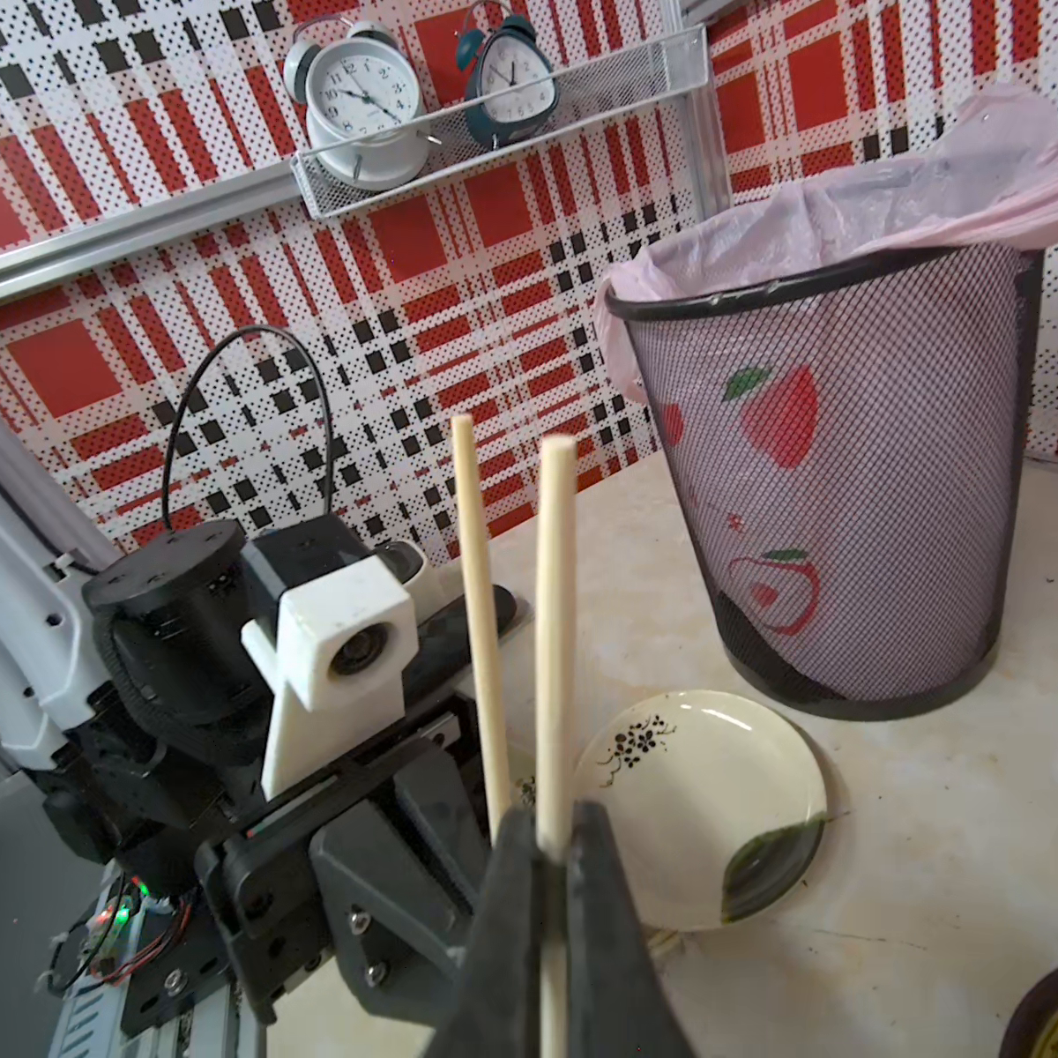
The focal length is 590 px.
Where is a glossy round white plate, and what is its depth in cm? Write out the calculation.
Position in the image: (704, 777)
Edges: (652, 698), (765, 908)
Size in the image = sqrt((765 - 652)^2 + (908 - 698)^2) = 238 px
Physical size: about 14.5 cm
Distance from the camera = focal length * physical size / size in the image = 590 * 14.5 / 238 = 35.9 cm
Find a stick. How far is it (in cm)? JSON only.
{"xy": [556, 813], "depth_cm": 8.7}
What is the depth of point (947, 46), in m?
0.505
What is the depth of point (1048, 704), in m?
0.352
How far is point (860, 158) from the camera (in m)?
0.613
